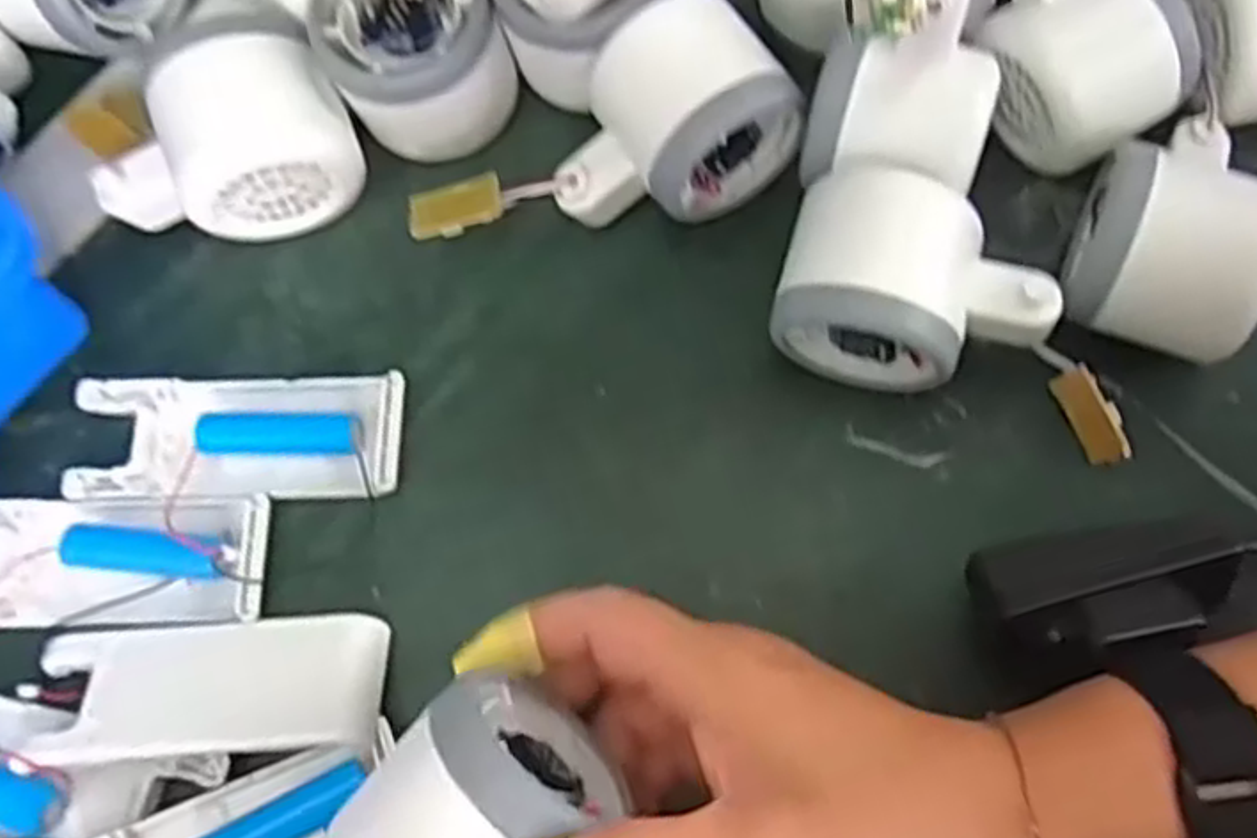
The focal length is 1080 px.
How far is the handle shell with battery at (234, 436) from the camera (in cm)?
35.3
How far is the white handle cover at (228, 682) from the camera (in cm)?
32.5
